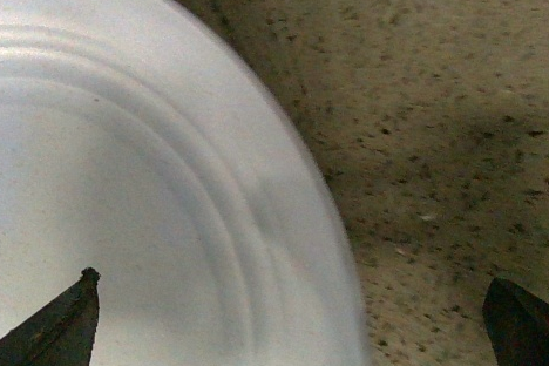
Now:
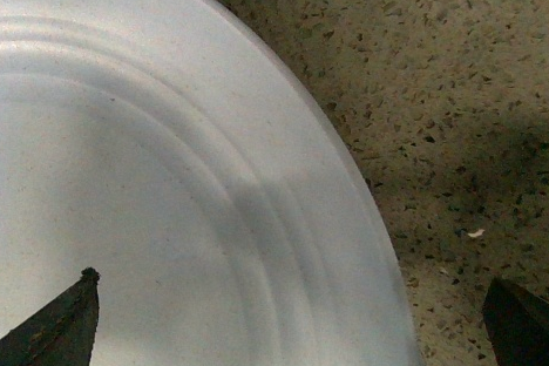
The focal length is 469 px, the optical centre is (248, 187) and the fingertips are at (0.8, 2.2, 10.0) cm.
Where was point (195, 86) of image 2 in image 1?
[171, 87]
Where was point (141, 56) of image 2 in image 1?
[121, 60]
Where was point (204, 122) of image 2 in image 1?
[181, 120]
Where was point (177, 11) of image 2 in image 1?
[154, 20]
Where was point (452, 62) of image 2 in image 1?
[404, 61]
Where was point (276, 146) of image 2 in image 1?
[243, 140]
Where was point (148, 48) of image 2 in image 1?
[128, 52]
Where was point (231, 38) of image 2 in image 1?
[201, 41]
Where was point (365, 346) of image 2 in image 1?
[324, 327]
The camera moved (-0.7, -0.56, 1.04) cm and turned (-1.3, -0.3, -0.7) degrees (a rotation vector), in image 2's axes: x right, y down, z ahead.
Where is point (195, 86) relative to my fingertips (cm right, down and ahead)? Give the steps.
Match in image 1: (171, 87)
Lens distortion: small
Without the rotation = (171, 87) rotated by (1.3, 0.3, 0.7) degrees = (174, 75)
Shift in x = 174 − 195 = -21 px
Pixels from centre = 174 − 248 = -74 px
Depth = (focal length × move right − pixels from centre × move ahead) / shift = (469 × (-0.7) − (-74) × 1.04) / (-21) = (-328.3 − (-76.96)) / (-21) = -251.34 / (-21) = 12.0 cm
Right of the camera = (x − centre x) × depth / focal length = (195 − 248) × 12.0 / 469 = -1.4 cm
Down from the camera = (y − centre y) × depth / focal length = (86 − 187) × 12.0 / 469 = -2.6 cm
Offset = (right, down, depth) − fingertips = (-1.4, -2.6, 12.0) − (0.8, 2.2, 10.0) = (-2.2, -4.8, 2.0) cm
Would the fingertips close on that exact spot? no
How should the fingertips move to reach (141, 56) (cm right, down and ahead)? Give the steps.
Match in image 1: (121, 60)
Lens distortion: small
Without the rotation = (121, 60) rotated by (1.3, 0.3, 0.7) degrees = (124, 47)
Shift in x = 124 − 141 = -17 px
Pixels from centre = 124 − 248 = -124 px
Depth = (focal length × move right − pixels from centre × move ahead) / shift = (469 × (-0.7) − (-124) × 1.04) / (-17) = (-328.3 − (-128.96)) / (-17) = -199.34 / (-17) = 11.7 cm
Right of the camera = (x − centre x) × depth / focal length = (141 − 248) × 11.7 / 469 = -2.7 cm
Down from the camera = (y − centre y) × depth / focal length = (56 − 187) × 11.7 / 469 = -3.3 cm
Offset = (right, down, depth) − fingertips = (-2.7, -3.3, 11.7) − (0.8, 2.2, 10.0) = (-3.5, -5.5, 1.7) cm
Would the fingertips close on that exact spot? no
